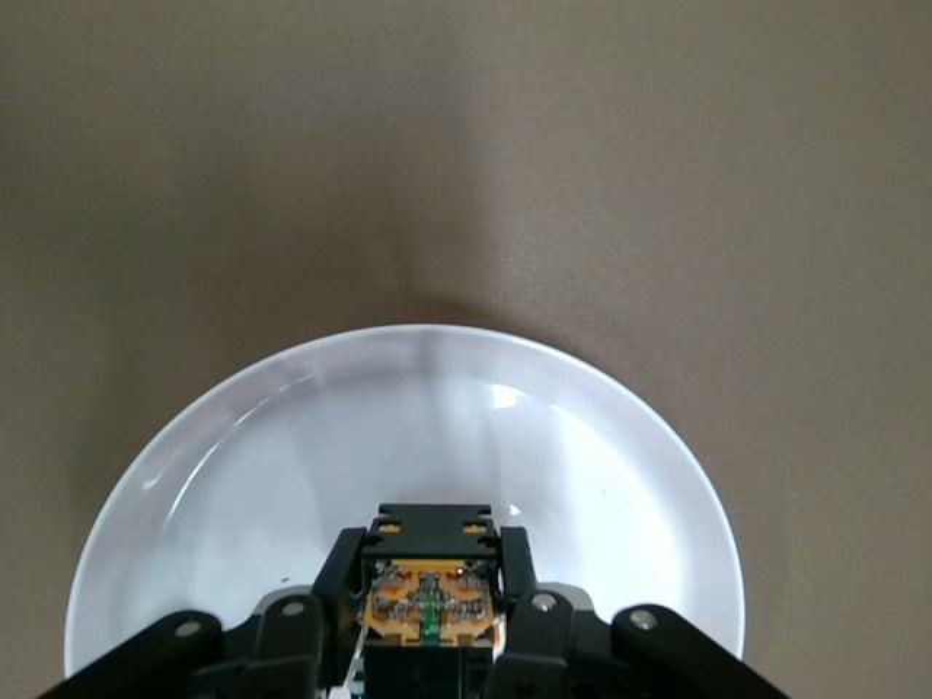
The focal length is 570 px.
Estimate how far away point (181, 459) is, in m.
0.148
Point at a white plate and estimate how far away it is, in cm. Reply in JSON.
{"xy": [227, 513], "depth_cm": 15.7}
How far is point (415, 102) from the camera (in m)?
0.150
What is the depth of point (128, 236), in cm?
14.8
